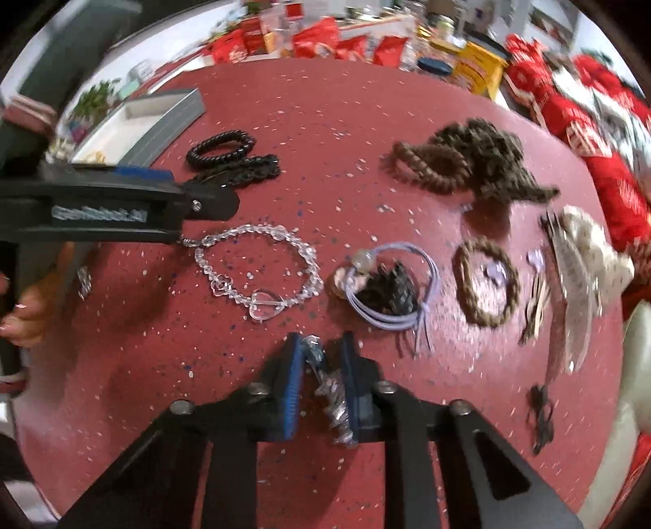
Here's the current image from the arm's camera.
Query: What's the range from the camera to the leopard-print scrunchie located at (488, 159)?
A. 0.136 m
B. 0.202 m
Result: A
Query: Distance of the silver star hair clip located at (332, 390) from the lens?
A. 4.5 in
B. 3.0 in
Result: A
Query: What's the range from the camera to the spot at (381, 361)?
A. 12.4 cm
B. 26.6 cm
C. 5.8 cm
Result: A
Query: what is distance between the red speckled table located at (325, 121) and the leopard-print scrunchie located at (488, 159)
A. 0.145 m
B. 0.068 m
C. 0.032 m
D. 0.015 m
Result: A
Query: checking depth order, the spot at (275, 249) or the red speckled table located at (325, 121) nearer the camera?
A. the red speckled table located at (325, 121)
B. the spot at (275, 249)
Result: B
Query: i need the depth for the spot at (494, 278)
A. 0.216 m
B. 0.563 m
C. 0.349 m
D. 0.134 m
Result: D
